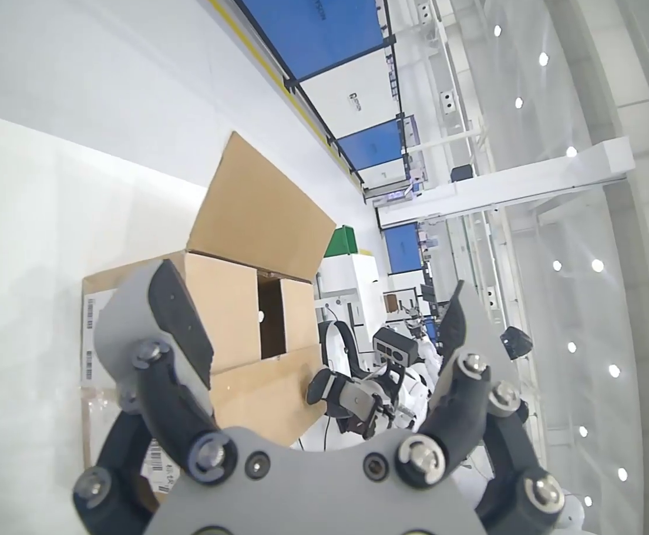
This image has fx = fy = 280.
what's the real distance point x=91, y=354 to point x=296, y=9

About 279.5 cm

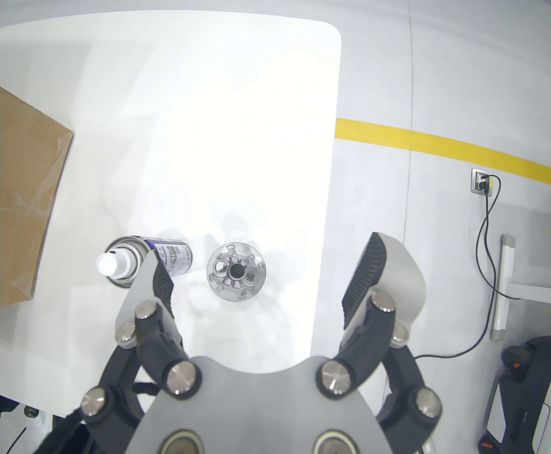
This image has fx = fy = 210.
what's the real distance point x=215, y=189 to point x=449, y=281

About 105.2 cm

